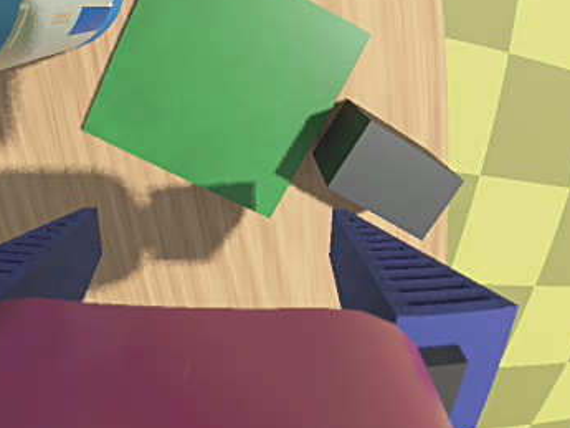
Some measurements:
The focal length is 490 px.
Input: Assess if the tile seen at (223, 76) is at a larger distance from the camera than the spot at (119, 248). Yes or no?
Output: No.
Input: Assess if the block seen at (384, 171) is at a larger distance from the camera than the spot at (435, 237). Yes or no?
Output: No.
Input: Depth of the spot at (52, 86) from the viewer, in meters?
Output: Roughly 0.172 m.
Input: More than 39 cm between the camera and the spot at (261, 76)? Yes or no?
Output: No.
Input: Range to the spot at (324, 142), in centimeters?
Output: Roughly 18.3 cm.
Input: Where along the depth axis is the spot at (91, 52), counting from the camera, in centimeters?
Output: Roughly 16.8 cm.
